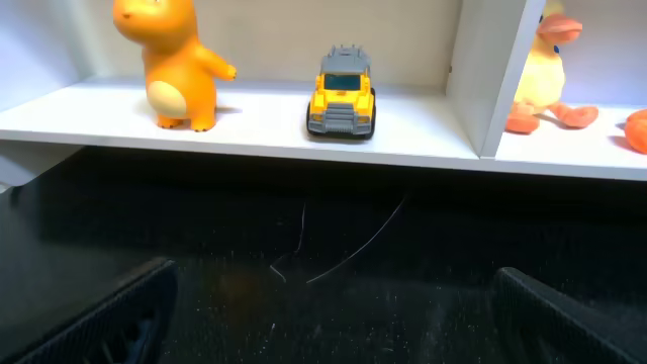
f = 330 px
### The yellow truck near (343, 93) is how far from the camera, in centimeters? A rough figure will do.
29 centimetres

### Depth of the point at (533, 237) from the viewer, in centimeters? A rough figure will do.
32 centimetres

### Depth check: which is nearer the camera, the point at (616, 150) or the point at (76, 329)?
the point at (76, 329)

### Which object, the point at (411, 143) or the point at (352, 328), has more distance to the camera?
the point at (411, 143)

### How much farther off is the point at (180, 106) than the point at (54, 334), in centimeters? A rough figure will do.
25 centimetres

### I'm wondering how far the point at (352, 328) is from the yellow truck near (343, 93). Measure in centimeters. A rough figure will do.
19 centimetres

